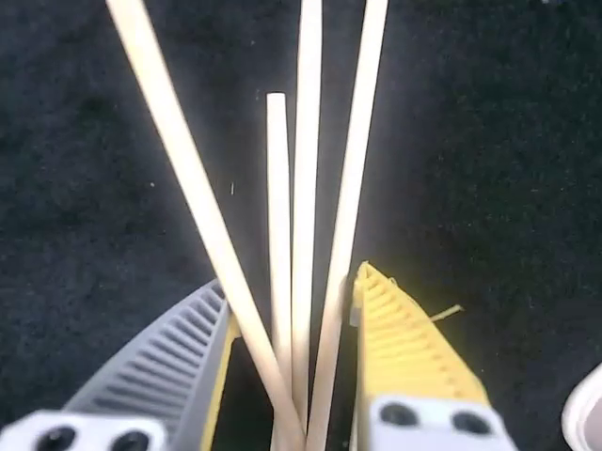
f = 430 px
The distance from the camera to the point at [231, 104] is 12.5 cm.
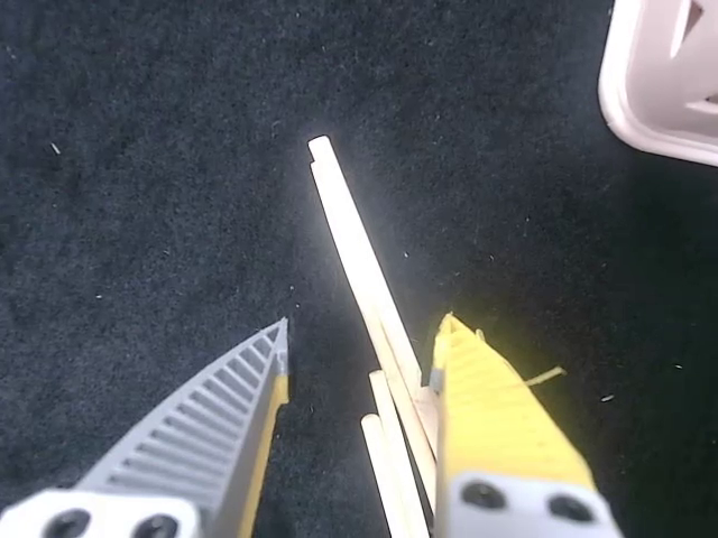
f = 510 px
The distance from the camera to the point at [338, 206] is 15.3 cm.
